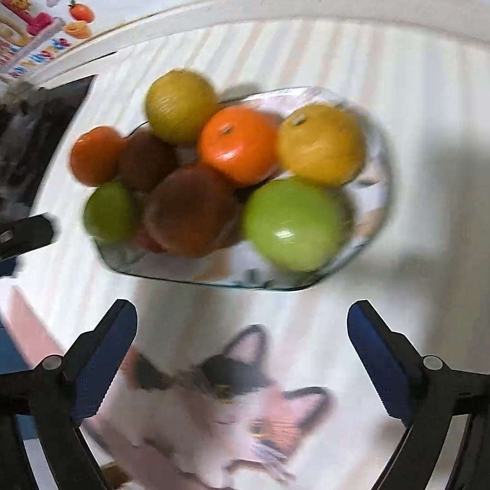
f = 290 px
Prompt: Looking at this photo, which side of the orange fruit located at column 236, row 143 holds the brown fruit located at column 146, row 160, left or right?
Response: left

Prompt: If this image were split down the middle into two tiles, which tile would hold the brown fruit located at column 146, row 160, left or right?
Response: left

